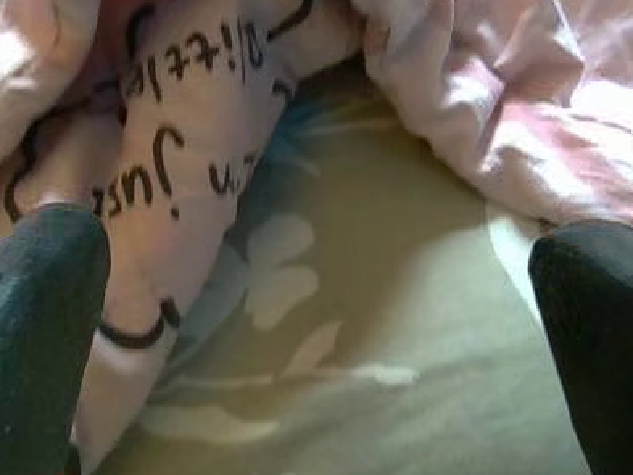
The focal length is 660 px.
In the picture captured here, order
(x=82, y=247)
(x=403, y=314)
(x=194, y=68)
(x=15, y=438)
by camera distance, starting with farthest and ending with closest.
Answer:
(x=403, y=314), (x=194, y=68), (x=82, y=247), (x=15, y=438)

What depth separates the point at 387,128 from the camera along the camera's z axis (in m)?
0.241

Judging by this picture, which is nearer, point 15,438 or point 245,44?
point 15,438

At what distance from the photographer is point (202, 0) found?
18.6cm

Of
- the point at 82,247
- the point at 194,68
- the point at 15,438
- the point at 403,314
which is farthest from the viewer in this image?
the point at 403,314

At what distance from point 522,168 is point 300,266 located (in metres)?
0.081

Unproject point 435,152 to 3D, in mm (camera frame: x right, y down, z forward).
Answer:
(40, -29, 223)

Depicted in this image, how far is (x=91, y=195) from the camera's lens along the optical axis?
0.183 meters

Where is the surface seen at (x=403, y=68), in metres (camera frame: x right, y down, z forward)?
(0.027, -0.053, 0.204)

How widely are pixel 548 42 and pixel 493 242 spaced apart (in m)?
0.075

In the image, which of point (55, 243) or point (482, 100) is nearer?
point (55, 243)

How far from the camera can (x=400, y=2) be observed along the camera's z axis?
0.614 feet

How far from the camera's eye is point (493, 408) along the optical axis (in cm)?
20.3

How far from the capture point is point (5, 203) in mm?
177

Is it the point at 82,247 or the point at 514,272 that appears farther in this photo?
the point at 514,272

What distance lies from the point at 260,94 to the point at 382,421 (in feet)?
0.359

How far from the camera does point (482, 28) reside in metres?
0.226

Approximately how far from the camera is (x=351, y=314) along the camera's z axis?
0.213 m

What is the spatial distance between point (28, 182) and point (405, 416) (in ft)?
0.435

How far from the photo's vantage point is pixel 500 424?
7.98 inches

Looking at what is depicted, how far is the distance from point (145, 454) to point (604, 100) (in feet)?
0.650

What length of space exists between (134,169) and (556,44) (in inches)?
6.05

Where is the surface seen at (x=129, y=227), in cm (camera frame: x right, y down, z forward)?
(-5.3, -0.3, 17.9)
